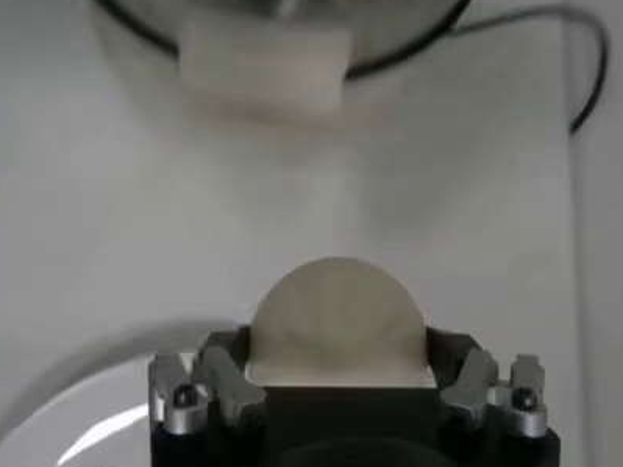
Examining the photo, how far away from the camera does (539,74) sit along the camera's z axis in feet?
1.667

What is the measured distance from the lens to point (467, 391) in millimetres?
159

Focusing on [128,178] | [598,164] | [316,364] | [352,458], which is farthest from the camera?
[598,164]

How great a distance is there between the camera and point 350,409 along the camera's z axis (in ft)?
0.502

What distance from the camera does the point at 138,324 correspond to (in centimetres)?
39.7

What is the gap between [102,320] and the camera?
39.3 cm

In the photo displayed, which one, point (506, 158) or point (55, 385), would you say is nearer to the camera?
point (55, 385)

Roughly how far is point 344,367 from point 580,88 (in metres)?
0.423

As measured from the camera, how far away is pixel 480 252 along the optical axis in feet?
1.496

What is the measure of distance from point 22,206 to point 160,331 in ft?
0.483

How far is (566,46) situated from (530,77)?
6.0 cm

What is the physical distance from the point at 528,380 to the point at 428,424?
0.129 ft

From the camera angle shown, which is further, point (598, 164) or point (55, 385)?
point (598, 164)

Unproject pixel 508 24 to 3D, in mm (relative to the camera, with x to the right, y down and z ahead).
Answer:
(203, -216, 519)

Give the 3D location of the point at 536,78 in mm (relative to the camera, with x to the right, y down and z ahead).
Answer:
(226, -155, 506)

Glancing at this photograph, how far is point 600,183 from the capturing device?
1.507 feet

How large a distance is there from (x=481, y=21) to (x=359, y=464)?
504 millimetres

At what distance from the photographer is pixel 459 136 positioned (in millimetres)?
478

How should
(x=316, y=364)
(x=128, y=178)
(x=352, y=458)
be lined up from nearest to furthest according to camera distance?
(x=352, y=458) < (x=316, y=364) < (x=128, y=178)

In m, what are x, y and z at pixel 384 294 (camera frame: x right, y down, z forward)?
(0.034, 0.028, 0.236)

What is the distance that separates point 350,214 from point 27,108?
285mm

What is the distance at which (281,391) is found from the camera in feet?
0.536

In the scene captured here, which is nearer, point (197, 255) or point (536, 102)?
point (197, 255)
